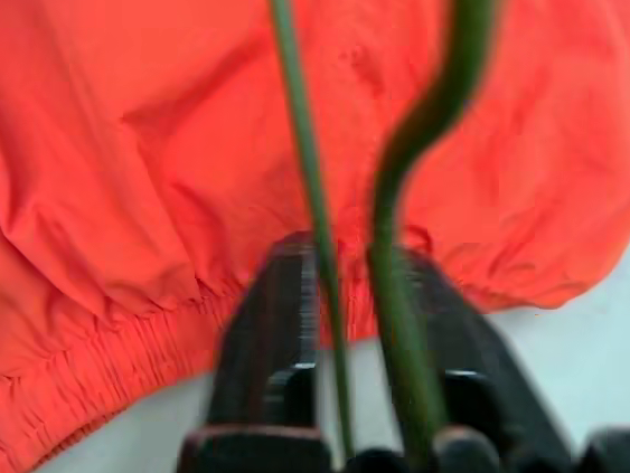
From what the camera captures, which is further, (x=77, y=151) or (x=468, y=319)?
(x=77, y=151)

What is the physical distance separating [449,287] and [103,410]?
9.2cm

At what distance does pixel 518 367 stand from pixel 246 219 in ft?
0.216

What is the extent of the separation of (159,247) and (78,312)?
0.029 metres

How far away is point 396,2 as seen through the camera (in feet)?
0.361

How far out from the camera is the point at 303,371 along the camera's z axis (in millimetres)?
61

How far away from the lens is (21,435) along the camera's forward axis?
0.110 meters

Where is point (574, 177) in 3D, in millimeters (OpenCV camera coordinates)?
(80, -18, 134)

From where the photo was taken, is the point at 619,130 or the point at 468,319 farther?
the point at 619,130

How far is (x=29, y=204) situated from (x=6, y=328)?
32 millimetres

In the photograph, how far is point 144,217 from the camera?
0.107 m

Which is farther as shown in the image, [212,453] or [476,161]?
[476,161]

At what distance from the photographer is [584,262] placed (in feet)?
0.453

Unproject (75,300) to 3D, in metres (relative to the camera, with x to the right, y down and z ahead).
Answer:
(-0.060, 0.016, 0.109)

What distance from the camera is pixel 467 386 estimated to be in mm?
63

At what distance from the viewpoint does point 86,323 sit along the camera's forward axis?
0.114 metres

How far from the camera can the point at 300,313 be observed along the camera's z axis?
0.225 ft

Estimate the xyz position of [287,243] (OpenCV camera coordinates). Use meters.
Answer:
(-0.005, 0.001, 0.086)

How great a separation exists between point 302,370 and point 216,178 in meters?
0.059

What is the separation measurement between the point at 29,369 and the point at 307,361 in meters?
0.089

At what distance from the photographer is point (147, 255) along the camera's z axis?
4.26 inches
